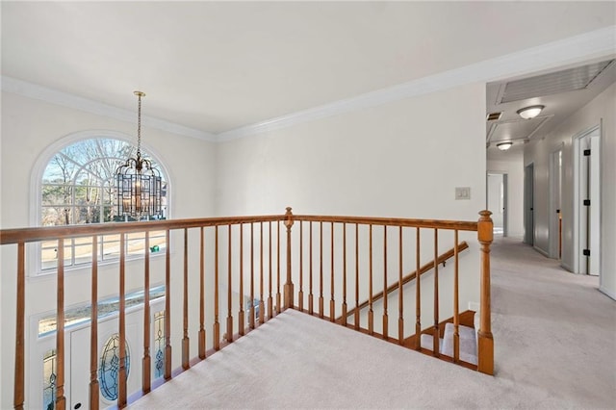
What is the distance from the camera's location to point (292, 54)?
2.29 m

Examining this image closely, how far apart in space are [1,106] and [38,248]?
5.10 ft

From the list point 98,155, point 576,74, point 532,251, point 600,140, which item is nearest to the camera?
point 576,74

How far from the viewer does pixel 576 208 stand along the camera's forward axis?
3521 millimetres

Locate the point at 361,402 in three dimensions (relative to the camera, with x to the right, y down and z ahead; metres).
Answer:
(0.27, 0.99, 1.32)

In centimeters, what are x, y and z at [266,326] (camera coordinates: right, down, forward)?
(-34, 99, 213)

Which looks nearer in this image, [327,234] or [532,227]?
[327,234]

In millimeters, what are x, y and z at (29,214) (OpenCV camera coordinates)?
(-3080, 101, 2904)

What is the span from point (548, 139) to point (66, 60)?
22.4 ft

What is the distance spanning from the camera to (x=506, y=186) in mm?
7430

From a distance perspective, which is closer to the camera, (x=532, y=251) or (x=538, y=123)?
(x=538, y=123)

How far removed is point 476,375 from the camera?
1.46 meters

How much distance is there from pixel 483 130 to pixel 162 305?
195 inches

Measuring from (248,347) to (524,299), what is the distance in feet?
8.57

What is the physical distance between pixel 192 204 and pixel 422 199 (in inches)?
146

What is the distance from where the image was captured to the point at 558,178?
430 centimetres

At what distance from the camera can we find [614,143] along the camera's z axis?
2.66 metres

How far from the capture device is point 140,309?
397 cm

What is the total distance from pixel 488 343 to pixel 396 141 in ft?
6.78

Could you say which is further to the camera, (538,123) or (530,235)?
(530,235)

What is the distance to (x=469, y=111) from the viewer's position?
2490 millimetres

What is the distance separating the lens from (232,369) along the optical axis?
160 centimetres

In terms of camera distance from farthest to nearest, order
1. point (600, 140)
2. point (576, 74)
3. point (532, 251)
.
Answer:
point (532, 251)
point (600, 140)
point (576, 74)
